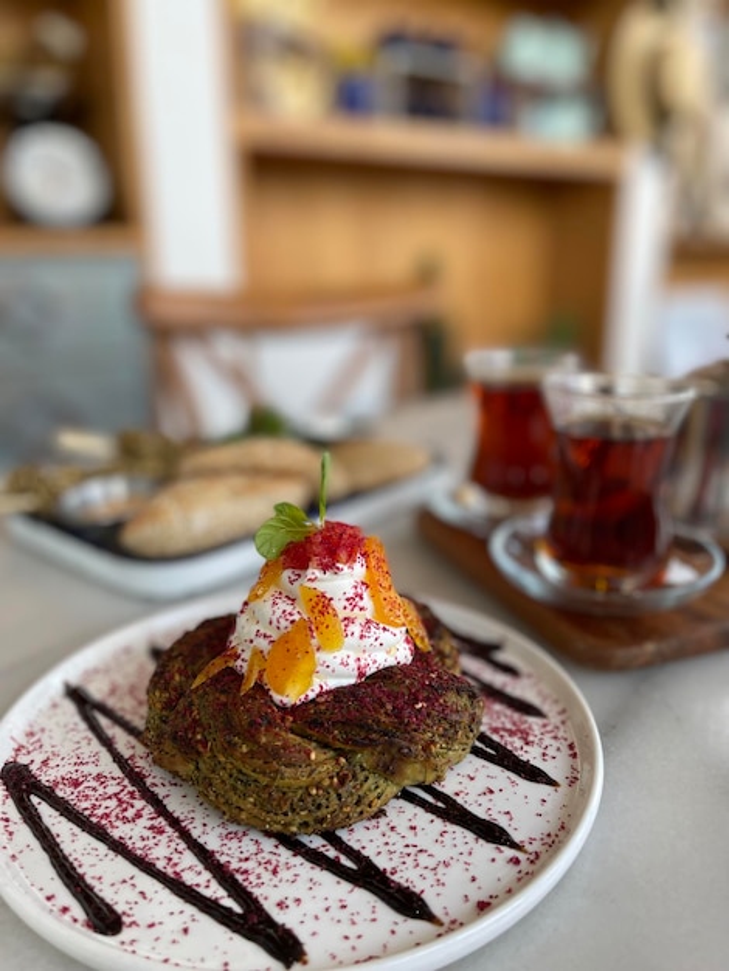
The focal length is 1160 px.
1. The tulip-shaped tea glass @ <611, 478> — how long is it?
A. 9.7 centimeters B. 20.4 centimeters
A
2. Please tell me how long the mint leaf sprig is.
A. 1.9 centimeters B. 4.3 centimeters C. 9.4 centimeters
B
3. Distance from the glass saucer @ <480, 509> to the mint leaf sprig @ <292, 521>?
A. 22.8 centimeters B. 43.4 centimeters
A
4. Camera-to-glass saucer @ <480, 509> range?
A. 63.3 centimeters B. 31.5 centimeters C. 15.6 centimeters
A
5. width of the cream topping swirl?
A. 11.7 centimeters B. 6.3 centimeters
B
